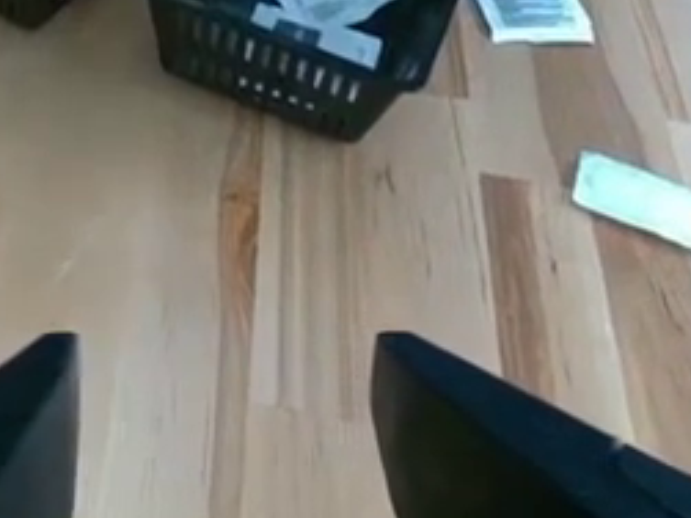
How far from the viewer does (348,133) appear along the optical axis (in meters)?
0.363

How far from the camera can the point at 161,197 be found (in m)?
0.331

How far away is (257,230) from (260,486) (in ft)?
0.319

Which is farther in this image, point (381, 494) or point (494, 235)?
point (494, 235)

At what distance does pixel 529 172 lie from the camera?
386mm

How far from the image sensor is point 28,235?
0.306 metres

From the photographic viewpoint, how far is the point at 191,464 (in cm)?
28.0

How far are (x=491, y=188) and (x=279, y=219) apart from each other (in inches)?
3.56

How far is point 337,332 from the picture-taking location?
0.320m

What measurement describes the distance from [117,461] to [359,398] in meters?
0.084

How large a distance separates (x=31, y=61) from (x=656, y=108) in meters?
0.274

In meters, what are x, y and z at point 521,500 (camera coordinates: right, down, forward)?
(0.014, 0.019, 0.077)

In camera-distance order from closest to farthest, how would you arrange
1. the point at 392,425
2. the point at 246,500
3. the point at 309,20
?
1. the point at 392,425
2. the point at 246,500
3. the point at 309,20

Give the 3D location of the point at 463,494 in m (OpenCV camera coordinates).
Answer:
(0.010, 0.021, 0.086)

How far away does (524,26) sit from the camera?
435 millimetres

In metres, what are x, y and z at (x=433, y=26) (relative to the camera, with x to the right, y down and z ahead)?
(0.032, -0.089, 0.351)

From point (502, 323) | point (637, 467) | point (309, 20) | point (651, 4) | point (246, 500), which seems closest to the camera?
point (637, 467)

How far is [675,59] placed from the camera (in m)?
0.450

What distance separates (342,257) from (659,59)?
8.00 inches

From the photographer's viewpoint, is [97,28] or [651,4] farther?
[651,4]

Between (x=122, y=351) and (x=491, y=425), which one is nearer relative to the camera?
(x=491, y=425)

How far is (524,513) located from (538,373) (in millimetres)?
263

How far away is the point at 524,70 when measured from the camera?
42.0 cm
